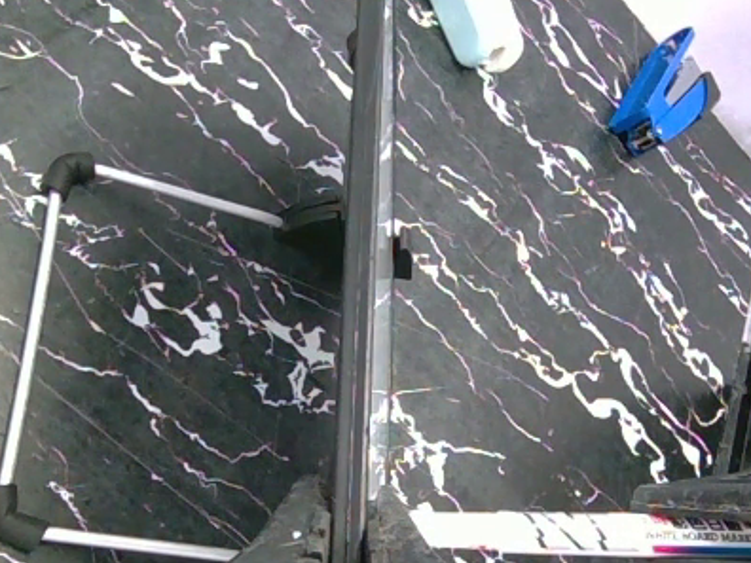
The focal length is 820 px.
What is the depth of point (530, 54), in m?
0.57
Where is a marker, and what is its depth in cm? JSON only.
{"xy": [638, 535], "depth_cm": 19.2}
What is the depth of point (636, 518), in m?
0.20
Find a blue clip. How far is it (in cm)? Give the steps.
Position in the image: (649, 118)
Opposite edges: (640, 68), (690, 125)
Apparent span = sqrt((690 - 640)**2 + (125 - 68)**2) = 76 px
Physical span ~ 5.9 cm
Depth = focal length * physical span / apparent span = 820 * 5.9 / 76 = 63.7 cm
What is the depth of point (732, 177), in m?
0.70
